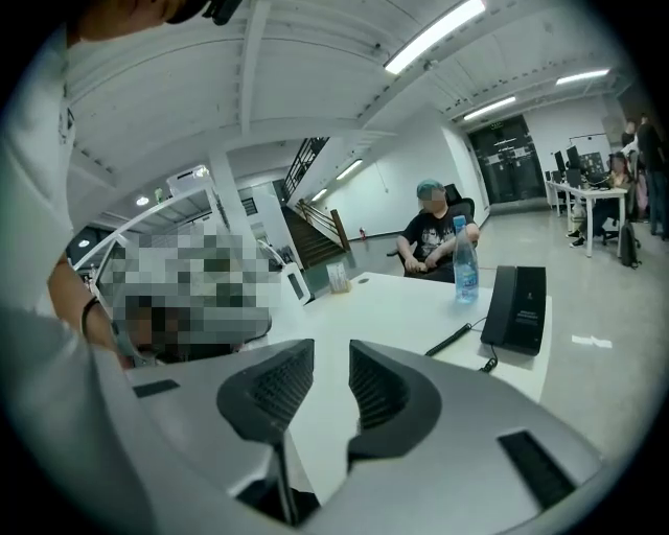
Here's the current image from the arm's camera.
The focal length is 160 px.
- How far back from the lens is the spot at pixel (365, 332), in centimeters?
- 42.7 centimeters
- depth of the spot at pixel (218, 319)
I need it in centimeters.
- 11.5 centimeters
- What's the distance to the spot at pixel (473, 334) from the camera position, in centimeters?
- 25.6 centimeters
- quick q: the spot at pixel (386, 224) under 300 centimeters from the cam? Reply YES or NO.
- NO
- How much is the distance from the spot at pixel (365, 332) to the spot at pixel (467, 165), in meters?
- 4.506 meters
